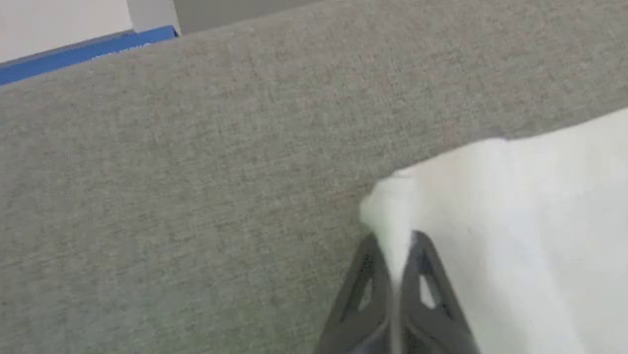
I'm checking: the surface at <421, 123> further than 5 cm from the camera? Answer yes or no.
yes
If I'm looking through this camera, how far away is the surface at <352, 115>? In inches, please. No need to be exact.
Approximately 5 in.
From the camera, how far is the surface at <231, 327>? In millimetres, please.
I'd estimate 115 mm.
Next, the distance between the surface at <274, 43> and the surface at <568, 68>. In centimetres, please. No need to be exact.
Approximately 8 cm.
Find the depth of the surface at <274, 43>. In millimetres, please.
145 mm or so.
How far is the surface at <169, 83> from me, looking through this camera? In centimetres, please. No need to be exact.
Estimated at 14 cm.
